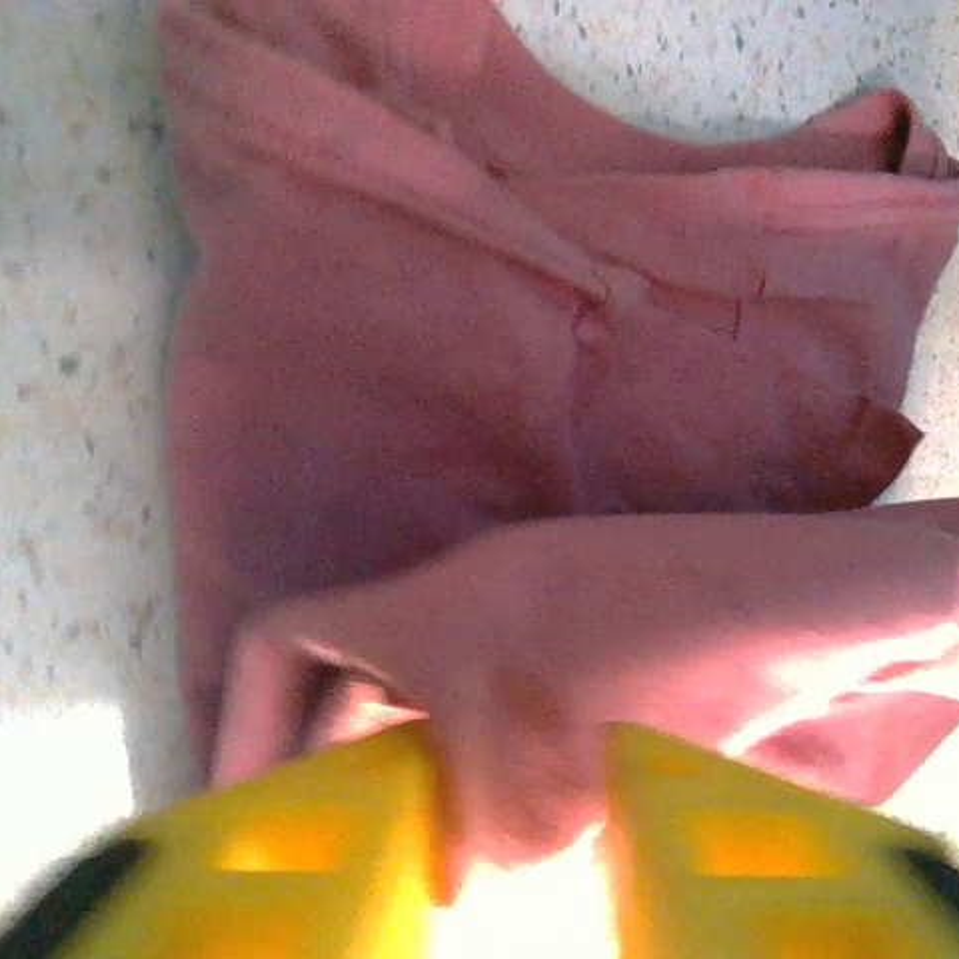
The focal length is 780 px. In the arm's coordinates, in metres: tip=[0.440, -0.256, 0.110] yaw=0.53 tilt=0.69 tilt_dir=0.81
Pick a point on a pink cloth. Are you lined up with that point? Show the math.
Pink cloth: pixel (484, 304)
Spot straight below the gripper: (373, 643)
Gap right in the picture ≈ 0.051 m
Gap up in the picture ≈ 0.047 m
Picture right, in the arm's axes = (cos(yaw), sin(yaw)) = (cos(0.53), sin(0.53)) = (0.863, 0.506)
Picture up, in the arm's axes = (-sin(yaw), cos(yaw)) = (-0.506, 0.863)
Move = gap right × picture right + gap up × picture up = 0.051 × (0.863, 0.506) + 0.047 × (-0.506, 0.863) = (0.020, 0.066) m
Target = tip + move = (0.440, -0.256) + (0.020, 0.066) = (0.460, -0.190) m
Distance to move = √(0.020² + 0.066²) = 0.069 m
Lined up (within 0.02 m)? 0.069 ≥ 0.02, so no
